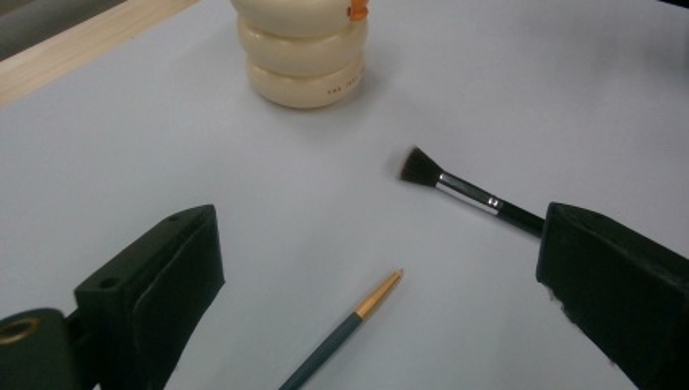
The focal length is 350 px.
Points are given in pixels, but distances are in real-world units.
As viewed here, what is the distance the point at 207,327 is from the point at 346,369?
0.265 feet

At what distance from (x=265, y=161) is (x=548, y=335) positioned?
0.21 meters

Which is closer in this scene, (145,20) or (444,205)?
(444,205)

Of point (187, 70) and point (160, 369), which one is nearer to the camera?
point (160, 369)

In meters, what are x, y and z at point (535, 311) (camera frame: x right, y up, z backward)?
(0.115, -0.070, -0.208)

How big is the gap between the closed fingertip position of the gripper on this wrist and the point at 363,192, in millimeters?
138

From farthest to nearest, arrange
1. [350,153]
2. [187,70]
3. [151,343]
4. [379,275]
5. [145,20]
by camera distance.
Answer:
1. [145,20]
2. [187,70]
3. [350,153]
4. [379,275]
5. [151,343]

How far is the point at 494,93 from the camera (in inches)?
12.36

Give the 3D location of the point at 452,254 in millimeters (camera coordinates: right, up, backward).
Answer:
(70, -39, -226)

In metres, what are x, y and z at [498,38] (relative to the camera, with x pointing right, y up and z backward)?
(0.160, 0.162, -0.362)

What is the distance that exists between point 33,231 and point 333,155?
204mm

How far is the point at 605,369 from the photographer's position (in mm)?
192

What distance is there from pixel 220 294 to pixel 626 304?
0.19m

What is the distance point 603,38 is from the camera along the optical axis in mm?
370

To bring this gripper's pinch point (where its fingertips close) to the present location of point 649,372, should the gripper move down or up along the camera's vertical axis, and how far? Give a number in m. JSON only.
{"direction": "down", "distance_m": 0.027}

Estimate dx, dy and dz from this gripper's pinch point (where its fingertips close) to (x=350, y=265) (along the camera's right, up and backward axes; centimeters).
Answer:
(-0.6, -3.8, -10.7)

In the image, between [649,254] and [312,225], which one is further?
[312,225]

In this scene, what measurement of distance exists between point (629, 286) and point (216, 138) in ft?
0.86

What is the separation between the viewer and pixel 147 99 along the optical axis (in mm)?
293

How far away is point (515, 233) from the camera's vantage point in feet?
0.78

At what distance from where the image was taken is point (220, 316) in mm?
199

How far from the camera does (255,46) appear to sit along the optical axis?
0.25 meters

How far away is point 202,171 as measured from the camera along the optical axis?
0.836ft

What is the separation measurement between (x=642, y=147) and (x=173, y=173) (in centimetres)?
37.0

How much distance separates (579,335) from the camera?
0.20 meters

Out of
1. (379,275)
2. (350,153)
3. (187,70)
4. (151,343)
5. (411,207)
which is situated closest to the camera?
(151,343)

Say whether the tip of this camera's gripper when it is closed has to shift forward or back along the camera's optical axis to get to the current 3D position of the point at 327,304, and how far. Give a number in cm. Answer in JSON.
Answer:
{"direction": "forward", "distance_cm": 9.3}
